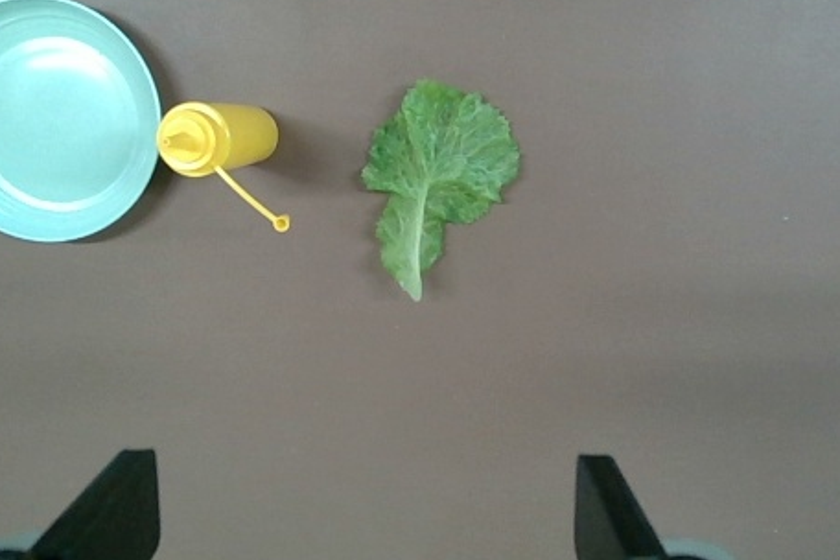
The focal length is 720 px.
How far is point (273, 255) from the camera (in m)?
0.608
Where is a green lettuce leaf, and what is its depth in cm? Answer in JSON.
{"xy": [443, 153], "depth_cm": 57.4}
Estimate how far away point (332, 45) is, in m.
0.581
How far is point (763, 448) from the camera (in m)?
0.616
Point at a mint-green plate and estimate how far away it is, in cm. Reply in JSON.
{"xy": [41, 115], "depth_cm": 59.1}
